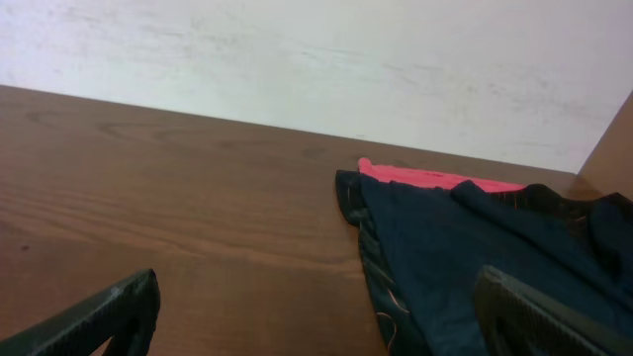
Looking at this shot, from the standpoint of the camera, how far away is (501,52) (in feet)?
1.805

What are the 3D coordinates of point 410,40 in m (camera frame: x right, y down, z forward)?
(0.164, -0.230, 0.538)

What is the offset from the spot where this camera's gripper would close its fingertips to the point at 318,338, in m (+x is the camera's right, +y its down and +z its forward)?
(0.005, 0.097, 0.165)

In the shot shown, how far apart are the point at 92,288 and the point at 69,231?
0.083 metres

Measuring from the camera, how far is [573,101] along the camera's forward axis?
590 mm

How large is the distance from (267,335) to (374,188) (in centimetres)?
24.7

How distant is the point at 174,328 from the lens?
248 millimetres

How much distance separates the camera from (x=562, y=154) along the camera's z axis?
2.101 feet

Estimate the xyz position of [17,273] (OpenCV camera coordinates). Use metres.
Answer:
(-0.249, 0.081, 0.267)

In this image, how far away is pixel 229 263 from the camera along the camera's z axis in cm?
31.2

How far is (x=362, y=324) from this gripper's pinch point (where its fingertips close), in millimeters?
209

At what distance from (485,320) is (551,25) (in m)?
0.633

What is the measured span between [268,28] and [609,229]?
0.578 meters

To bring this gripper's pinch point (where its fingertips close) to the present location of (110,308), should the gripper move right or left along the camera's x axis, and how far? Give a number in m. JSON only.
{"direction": "left", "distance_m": 0.047}

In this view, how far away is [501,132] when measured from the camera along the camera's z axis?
618mm

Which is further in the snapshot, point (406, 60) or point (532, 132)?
point (532, 132)

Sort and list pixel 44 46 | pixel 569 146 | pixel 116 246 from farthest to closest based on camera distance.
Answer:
pixel 569 146, pixel 44 46, pixel 116 246

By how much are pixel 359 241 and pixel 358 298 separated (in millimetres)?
77

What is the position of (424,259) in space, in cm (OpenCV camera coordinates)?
(11.9, 8.8, 34.1)

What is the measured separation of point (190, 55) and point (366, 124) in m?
0.336

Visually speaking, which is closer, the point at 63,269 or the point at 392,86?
the point at 63,269

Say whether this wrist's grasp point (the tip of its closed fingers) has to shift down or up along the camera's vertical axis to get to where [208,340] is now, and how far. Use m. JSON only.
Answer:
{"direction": "down", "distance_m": 0.091}

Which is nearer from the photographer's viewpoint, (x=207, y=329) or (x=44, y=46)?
(x=207, y=329)

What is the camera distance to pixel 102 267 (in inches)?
11.22

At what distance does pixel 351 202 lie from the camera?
0.420 meters

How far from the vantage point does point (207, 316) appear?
26.1 centimetres

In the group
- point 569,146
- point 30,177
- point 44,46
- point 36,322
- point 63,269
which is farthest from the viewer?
point 569,146
